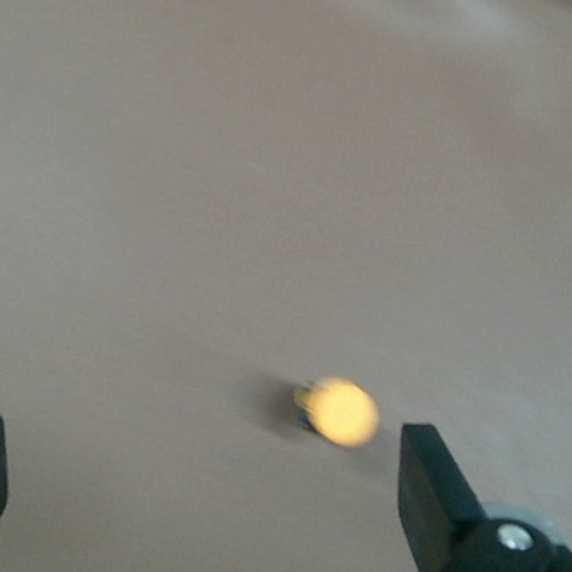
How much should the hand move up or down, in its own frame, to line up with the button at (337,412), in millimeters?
86mm down
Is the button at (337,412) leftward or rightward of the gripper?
right
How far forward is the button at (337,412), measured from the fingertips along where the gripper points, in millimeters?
242mm
